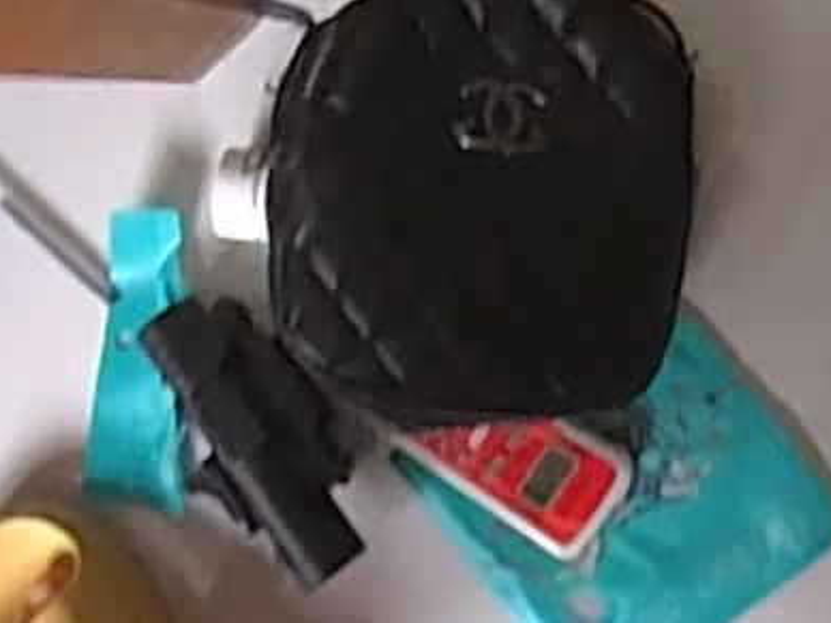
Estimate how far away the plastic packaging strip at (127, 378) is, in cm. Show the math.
Edge pixels: (153, 206), (133, 503)
True span ≈ 13.7 cm
Span in the image = √((153 − 133)² + (503 − 206)²) = 298 px
Focal length ≈ 1470 px
Distance = focal length × true span / span in the image = 1470 × 13.7 / 298 = 67.6 cm
